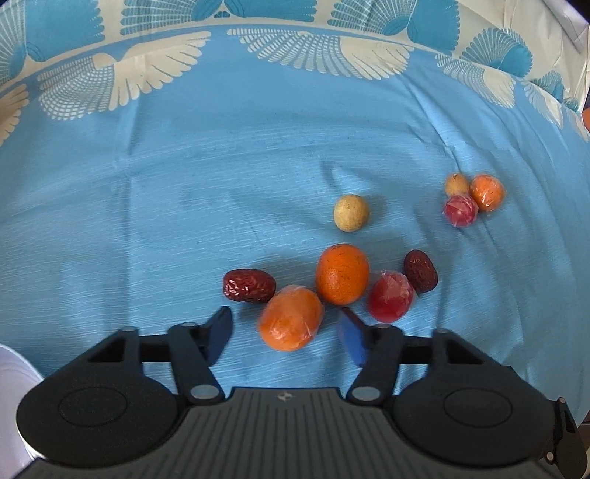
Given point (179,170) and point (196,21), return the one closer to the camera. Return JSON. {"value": "point (179,170)"}
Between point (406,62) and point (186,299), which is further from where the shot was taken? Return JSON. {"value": "point (406,62)"}
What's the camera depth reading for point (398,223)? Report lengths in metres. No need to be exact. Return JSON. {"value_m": 0.20}
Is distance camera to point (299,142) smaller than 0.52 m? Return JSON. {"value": true}
